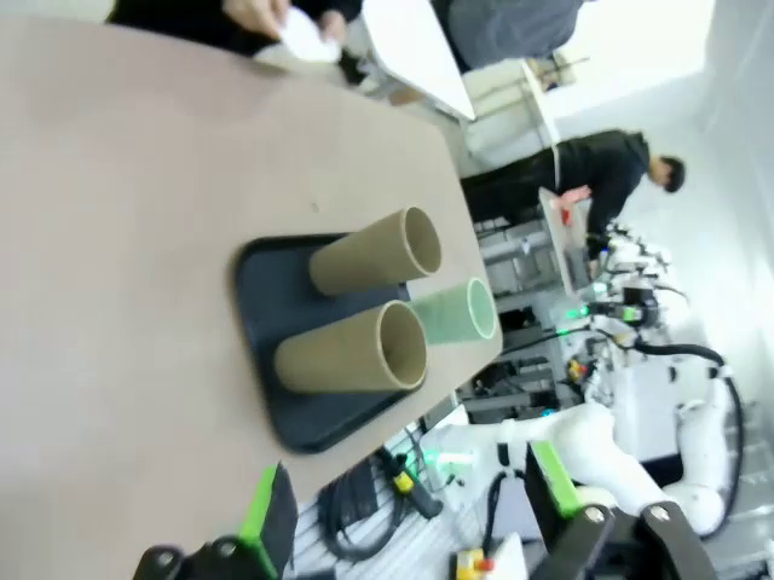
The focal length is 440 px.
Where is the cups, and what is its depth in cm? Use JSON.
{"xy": [364, 254], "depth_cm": 50.8}
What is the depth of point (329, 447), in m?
0.524
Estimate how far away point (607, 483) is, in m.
0.728
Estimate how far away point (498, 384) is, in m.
2.742
